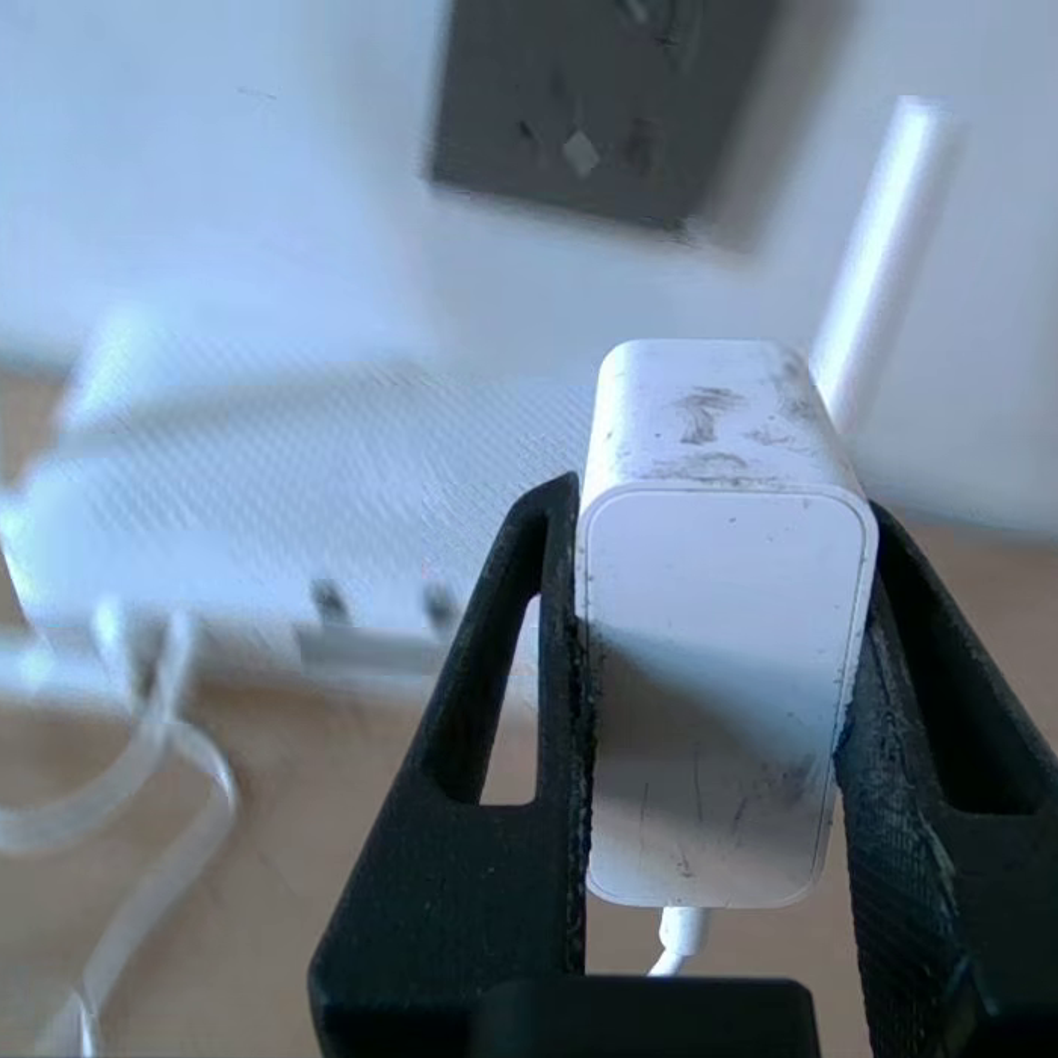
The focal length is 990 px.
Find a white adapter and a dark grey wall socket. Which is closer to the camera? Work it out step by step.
White adapter: at (726, 529), depth ≈ 9.4 cm
Dark grey wall socket: at (591, 83), depth ≈ 28.8 cm
Comparison: 9.4 < 28.8
Closer to the camera: white adapter
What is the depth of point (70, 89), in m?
0.28
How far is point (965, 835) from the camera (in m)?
0.08
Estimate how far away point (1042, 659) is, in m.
0.37
